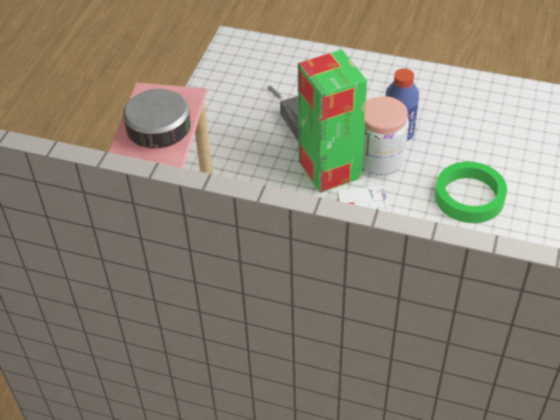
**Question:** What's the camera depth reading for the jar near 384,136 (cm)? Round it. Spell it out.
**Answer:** One hundred twenty-nine centimetres.

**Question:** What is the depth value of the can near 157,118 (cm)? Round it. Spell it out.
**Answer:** One hundred fourteen centimetres.

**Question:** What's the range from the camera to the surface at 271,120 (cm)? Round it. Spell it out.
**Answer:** One hundred forty-four centimetres.

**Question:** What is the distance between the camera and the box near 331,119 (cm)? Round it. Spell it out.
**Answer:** One hundred twenty-three centimetres.

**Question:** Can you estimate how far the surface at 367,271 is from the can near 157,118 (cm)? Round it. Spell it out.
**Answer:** Forty-eight centimetres.

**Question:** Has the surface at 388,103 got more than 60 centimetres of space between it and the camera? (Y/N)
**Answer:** Y.

